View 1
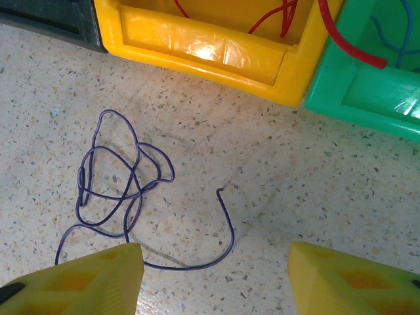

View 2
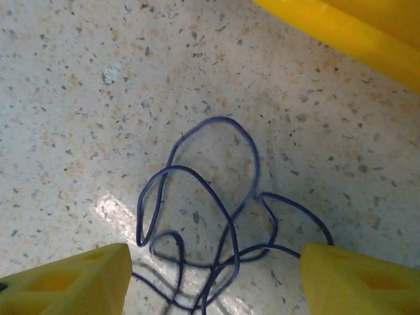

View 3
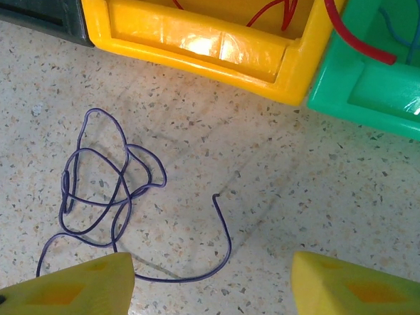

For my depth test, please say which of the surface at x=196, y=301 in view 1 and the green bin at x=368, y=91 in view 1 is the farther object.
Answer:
The surface at x=196, y=301 in view 1.
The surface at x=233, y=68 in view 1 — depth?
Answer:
133 millimetres.
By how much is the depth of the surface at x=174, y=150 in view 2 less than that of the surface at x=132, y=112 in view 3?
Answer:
69 millimetres.
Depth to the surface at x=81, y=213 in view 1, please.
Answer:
174 millimetres.
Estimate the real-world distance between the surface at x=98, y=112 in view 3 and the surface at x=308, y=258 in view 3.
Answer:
154 millimetres.
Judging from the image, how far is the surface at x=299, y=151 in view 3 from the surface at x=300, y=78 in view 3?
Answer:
47 millimetres.
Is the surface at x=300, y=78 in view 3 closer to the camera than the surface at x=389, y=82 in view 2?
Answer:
Nope.
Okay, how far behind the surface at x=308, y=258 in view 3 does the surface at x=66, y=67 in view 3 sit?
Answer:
109 millimetres.
